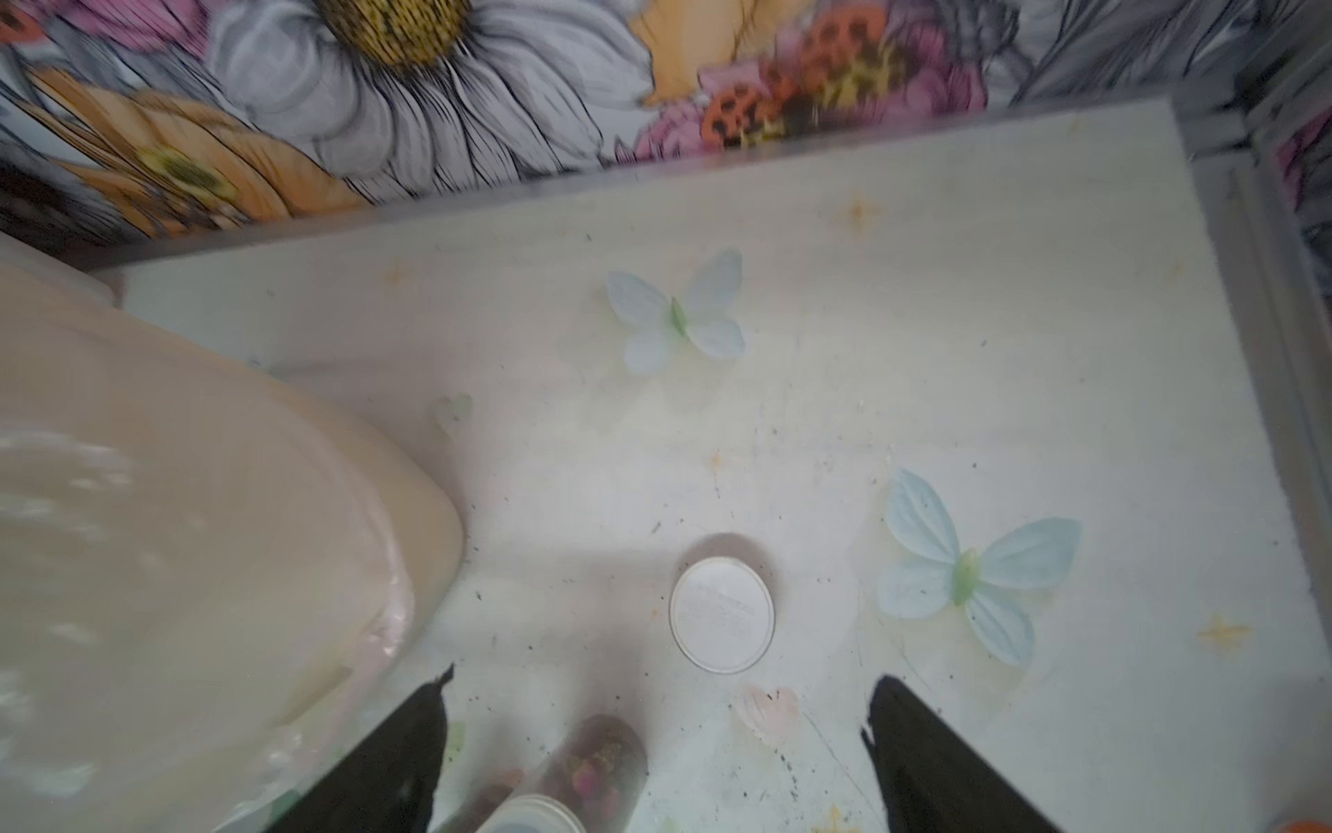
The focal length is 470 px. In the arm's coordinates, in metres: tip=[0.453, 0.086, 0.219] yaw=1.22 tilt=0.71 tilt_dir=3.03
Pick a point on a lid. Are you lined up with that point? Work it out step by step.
Lid: at (723, 617)
Where the gripper would land if lowered straight down: (719, 597)
Offset right in the image ~ 0.003 m
Offset up in the image ~ -0.011 m
Image right, in the arm's axes = (cos(yaw), sin(yaw)) = (cos(1.22), sin(1.22)) = (0.344, 0.939)
Image up, in the arm's axes = (-sin(yaw), cos(yaw)) = (-0.939, 0.344)
Move = offset right * image right + offset up * image up = 0.003 * (0.344, 0.939) + (-0.011) * (-0.939, 0.344) = (0.011, -0.001) m
Goal = tip + move = (0.453, 0.086) + (0.011, -0.001) = (0.464, 0.085) m
Length of the move = sqrt(0.011**2 + (-0.001)**2) = 0.011 m
Lined up (within 0.02 m)? 0.011 < 0.02, so yes
